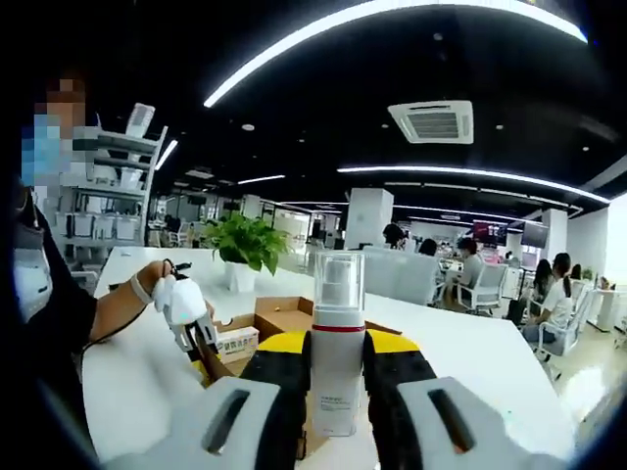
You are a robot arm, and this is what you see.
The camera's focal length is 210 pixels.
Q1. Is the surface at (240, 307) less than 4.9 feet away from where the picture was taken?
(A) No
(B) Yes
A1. (B) Yes

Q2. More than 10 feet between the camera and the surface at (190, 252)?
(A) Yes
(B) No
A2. (B) No

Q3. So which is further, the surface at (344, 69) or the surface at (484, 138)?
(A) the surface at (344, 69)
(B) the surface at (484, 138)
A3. (B) the surface at (484, 138)

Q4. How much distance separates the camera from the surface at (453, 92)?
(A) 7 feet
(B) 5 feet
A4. (B) 5 feet

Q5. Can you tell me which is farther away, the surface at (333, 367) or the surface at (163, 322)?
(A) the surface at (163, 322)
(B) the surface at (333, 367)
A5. (A) the surface at (163, 322)

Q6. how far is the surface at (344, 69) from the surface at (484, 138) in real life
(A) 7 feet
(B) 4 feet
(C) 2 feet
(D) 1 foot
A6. (A) 7 feet

